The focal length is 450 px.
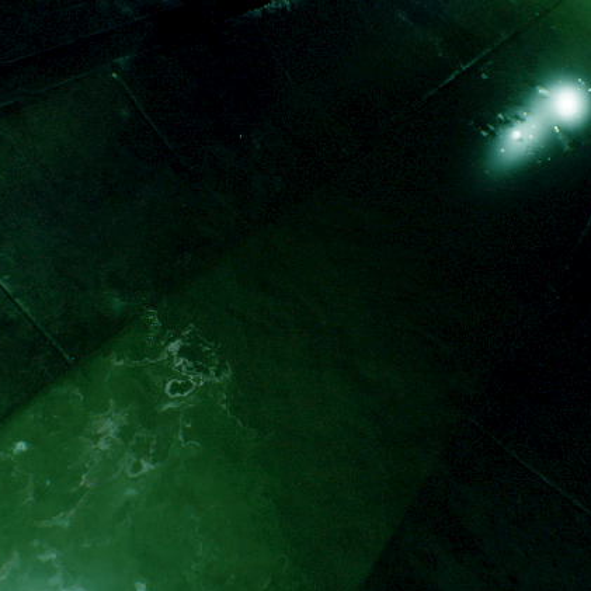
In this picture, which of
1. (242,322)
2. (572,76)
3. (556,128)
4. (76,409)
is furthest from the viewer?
(572,76)

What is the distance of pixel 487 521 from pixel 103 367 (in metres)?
2.05

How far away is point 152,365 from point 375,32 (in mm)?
3619

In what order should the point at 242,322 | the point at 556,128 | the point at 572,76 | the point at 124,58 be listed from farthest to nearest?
the point at 572,76, the point at 556,128, the point at 124,58, the point at 242,322

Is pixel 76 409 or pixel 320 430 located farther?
pixel 320 430

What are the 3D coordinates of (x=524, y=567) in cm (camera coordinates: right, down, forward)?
(105, 123, 217)

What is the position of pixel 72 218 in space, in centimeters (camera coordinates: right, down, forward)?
(-127, -44, 251)

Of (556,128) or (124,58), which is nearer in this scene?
(124,58)

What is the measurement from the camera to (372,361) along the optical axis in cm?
270

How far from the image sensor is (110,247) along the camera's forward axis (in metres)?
2.52

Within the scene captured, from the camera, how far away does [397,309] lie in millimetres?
2911

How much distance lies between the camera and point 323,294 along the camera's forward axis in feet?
9.35

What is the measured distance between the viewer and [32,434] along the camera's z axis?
2.16 m

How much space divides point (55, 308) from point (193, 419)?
0.91 m

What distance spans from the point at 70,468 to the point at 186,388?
0.61 meters

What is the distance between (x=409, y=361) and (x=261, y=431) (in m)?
0.98

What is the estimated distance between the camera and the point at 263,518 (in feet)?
7.22

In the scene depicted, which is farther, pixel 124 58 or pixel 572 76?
pixel 572 76

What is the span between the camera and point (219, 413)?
2380mm

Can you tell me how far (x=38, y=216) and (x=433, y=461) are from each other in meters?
2.52

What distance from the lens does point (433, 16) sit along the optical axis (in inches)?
178

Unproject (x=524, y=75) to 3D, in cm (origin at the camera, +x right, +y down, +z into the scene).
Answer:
(248, -239, 469)

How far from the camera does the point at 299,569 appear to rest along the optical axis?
2136 mm
